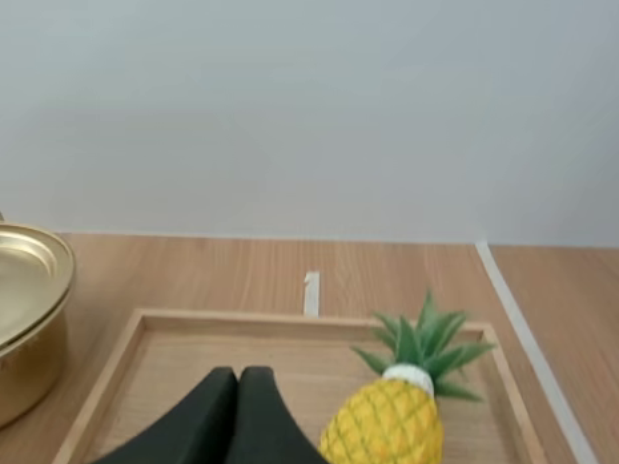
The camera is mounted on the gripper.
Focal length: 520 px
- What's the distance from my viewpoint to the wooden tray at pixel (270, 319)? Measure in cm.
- Roughly 37.3 cm
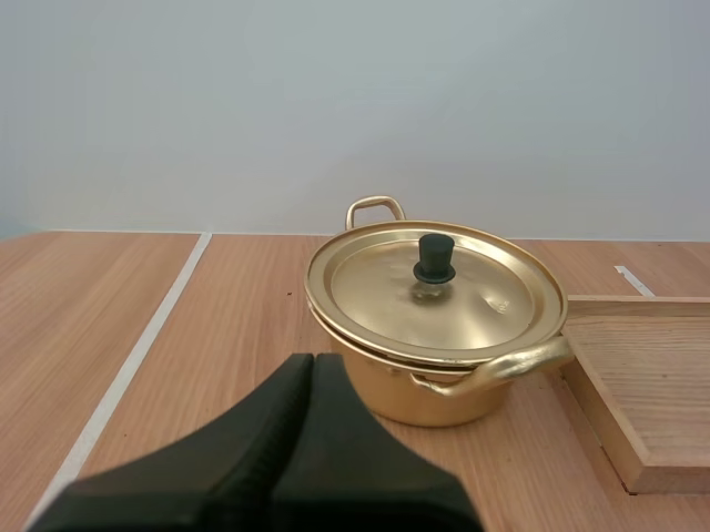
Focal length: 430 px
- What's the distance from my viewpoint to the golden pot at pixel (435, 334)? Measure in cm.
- Roughly 24.4 cm
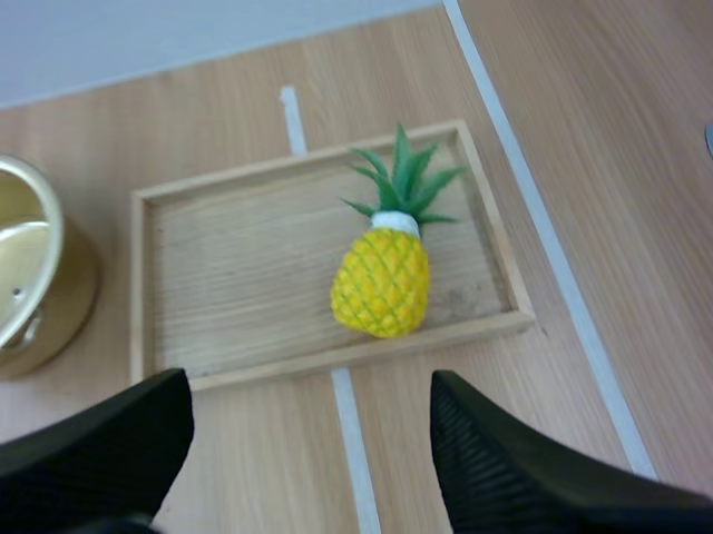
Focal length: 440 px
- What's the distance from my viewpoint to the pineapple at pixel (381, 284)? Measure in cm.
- Roughly 22.9 cm
